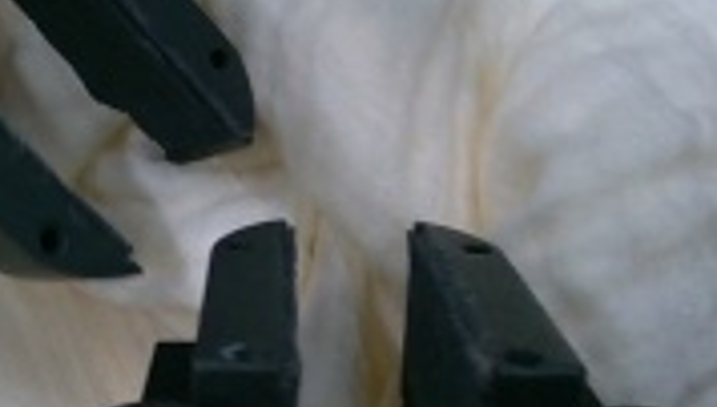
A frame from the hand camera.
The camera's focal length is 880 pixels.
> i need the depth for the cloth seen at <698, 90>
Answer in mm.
140
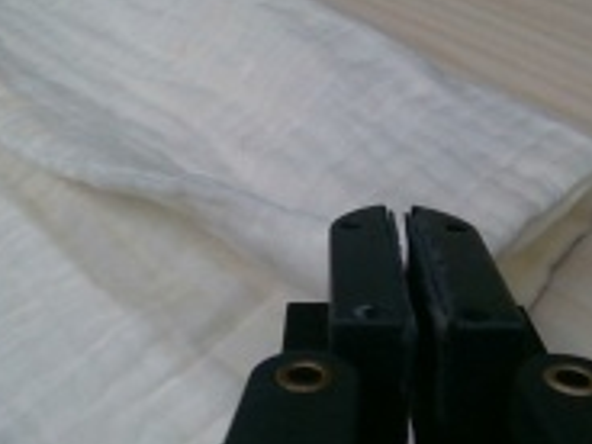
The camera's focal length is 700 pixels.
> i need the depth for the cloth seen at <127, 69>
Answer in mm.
221
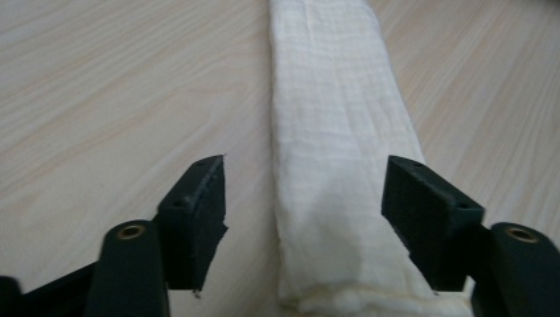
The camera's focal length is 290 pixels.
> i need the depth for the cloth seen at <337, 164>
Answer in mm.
154
